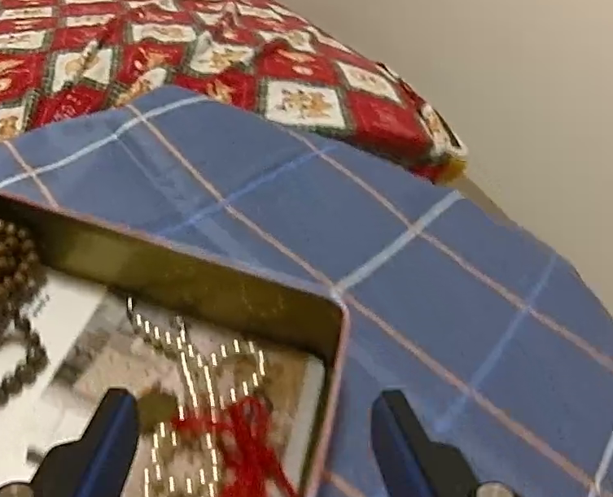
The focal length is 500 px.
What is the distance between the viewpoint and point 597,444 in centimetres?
23.1

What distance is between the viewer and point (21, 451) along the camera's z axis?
6.41 inches

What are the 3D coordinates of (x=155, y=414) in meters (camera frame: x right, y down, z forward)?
(-0.062, 0.068, 0.191)

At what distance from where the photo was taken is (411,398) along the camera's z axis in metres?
0.234

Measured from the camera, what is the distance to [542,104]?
1.253 meters

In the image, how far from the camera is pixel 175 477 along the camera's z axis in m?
0.174

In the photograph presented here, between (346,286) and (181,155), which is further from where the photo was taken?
(181,155)

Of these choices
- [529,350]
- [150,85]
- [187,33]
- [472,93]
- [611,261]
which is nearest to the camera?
[529,350]

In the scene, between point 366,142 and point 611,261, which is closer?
point 366,142

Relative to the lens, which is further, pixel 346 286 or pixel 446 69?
pixel 446 69

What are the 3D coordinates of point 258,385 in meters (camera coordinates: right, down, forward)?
(-0.021, 0.061, 0.214)

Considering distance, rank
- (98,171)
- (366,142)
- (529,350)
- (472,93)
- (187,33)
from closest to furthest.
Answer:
1. (529,350)
2. (98,171)
3. (366,142)
4. (187,33)
5. (472,93)

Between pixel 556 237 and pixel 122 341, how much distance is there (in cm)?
134.9

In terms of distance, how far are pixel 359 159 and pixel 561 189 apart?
3.642ft

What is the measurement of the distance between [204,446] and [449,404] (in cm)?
12.5

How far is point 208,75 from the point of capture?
456 mm

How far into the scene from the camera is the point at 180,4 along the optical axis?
690 millimetres

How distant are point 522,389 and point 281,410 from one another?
0.140 meters

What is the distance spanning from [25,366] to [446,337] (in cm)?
21.8

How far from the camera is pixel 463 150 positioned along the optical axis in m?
0.612

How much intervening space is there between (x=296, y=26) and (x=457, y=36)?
950mm

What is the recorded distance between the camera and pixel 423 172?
1.793ft

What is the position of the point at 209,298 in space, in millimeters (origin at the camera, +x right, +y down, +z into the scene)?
(-44, 23, 225)
